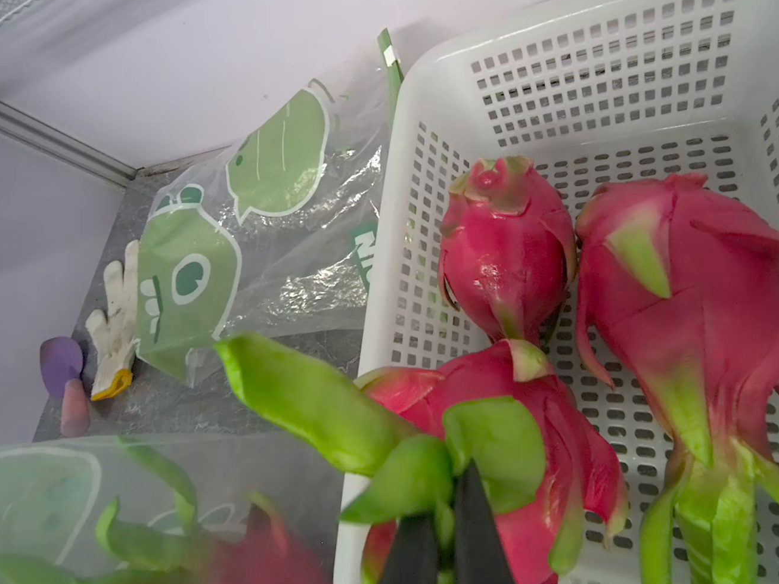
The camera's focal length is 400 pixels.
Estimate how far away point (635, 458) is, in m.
0.246
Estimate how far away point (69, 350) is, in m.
0.567
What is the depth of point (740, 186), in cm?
26.8
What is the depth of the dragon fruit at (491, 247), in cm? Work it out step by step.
Real size ~ 7.7 cm
Endpoints: (442, 244), (576, 253)
Size in pixels = sqrt((576 - 442)**2 + (253 - 244)**2) = 134 px
Distance = focal length * real size / size in pixels = 400 * 7.7 / 134 = 23.0 cm
